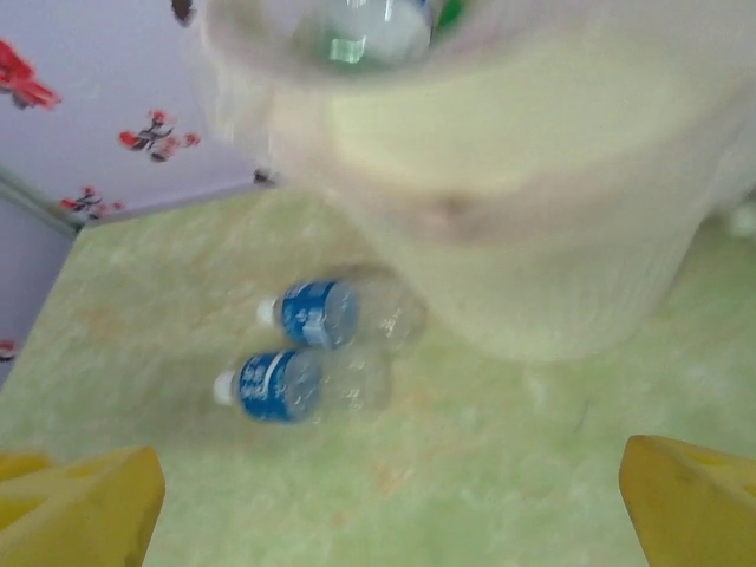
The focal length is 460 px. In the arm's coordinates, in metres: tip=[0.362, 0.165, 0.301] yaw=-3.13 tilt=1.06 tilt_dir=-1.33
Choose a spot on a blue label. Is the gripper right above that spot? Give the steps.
Blue label: at (266, 396)
Going straight down, the gripper lands at: (547, 545)
Offset right in the picture: about -0.199 m
Offset up in the picture: about 0.114 m
Picture right, in the arm's axes = (cos(yaw), sin(yaw)) = (cos(-3.13), sin(-3.13)) = (-1.000, -0.012)
Picture up, in the arm's axes = (-sin(yaw), cos(yaw)) = (0.012, -1.000)
Move = offset right * picture right + offset up * picture up = -0.199 * (-1.000, -0.012) + 0.114 * (0.012, -1.000) = (0.200, -0.112) m
Target = tip + move = (0.362, 0.165) + (0.200, -0.112) = (0.562, 0.053) m
Distance to move = sqrt(0.200^2 + (-0.112)^2) = 0.229 m
Lined up (within 0.02 m)? 0.229 >= 0.02, so no
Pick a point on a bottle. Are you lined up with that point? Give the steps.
Bottle: at (287, 386)
Going straight down, the gripper lands at: (547, 545)
Offset right in the picture: about -0.178 m
Offset up in the picture: about 0.119 m
Picture right, in the arm's axes = (cos(yaw), sin(yaw)) = (cos(-3.13), sin(-3.13)) = (-1.000, -0.012)
Picture up, in the arm's axes = (-sin(yaw), cos(yaw)) = (0.012, -1.000)
Move = offset right * picture right + offset up * picture up = -0.178 * (-1.000, -0.012) + 0.119 * (0.012, -1.000) = (0.179, -0.117) m
Target = tip + move = (0.362, 0.165) + (0.179, -0.117) = (0.541, 0.048) m
Distance to move = sqrt(0.179^2 + (-0.117)^2) = 0.214 m
Lined up (within 0.02 m)? 0.214 >= 0.02, so no
